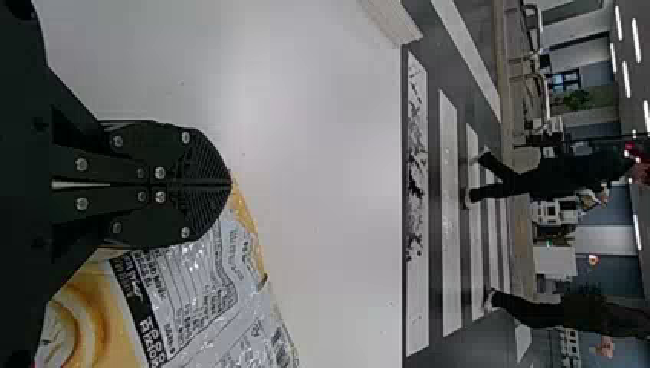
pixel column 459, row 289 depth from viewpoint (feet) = 10.5
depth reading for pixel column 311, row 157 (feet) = 1.2
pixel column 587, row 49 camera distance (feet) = 39.0
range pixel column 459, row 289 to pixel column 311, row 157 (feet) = 10.8
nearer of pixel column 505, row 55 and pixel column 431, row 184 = pixel column 431, row 184
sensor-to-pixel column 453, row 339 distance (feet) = 9.7
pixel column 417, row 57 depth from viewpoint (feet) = 9.3
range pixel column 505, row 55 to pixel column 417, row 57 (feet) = 14.2
